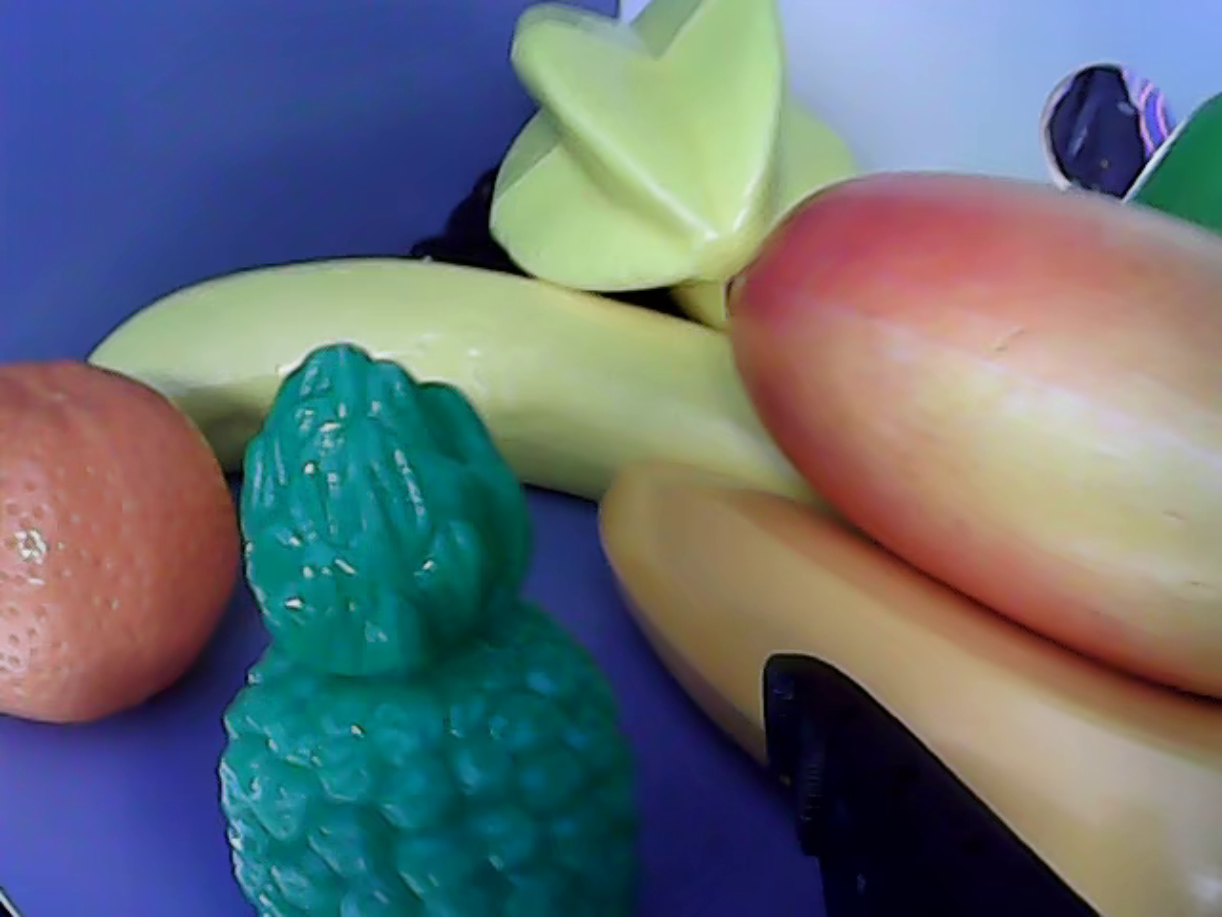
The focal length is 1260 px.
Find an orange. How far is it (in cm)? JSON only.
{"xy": [96, 543], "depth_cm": 15.5}
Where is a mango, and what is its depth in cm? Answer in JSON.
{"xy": [993, 404], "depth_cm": 13.5}
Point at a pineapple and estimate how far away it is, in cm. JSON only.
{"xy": [411, 669], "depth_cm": 10.7}
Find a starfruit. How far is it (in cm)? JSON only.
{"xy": [650, 142], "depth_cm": 21.5}
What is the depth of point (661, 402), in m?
0.208
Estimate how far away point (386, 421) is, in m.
0.100
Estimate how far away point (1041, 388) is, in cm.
13.2
